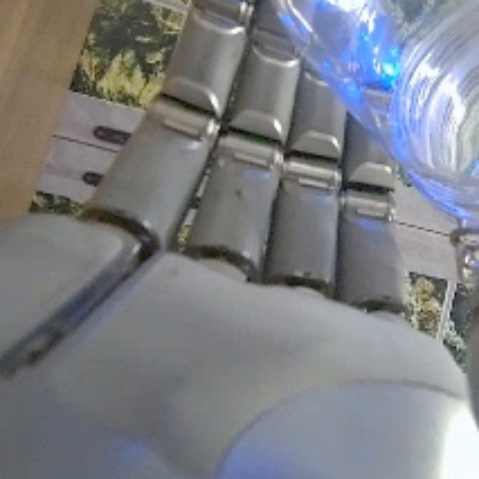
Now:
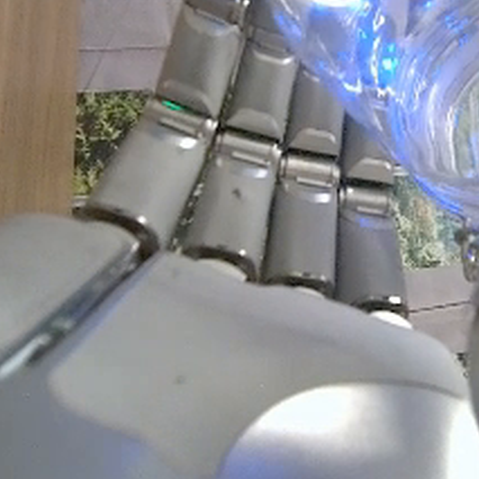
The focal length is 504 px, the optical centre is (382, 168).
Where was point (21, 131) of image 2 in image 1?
out of view
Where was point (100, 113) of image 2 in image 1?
out of view
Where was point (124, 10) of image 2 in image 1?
out of view
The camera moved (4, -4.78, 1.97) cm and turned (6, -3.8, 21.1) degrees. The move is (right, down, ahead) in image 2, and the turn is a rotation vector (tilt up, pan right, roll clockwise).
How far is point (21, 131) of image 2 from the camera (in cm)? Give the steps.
Same point in image 1: out of view, so can't triangulate
Depth by eye ≈ 43.2 cm
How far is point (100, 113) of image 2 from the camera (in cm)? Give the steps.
Same point in image 1: out of view, so can't triangulate
Depth by eye ≈ 57.2 cm
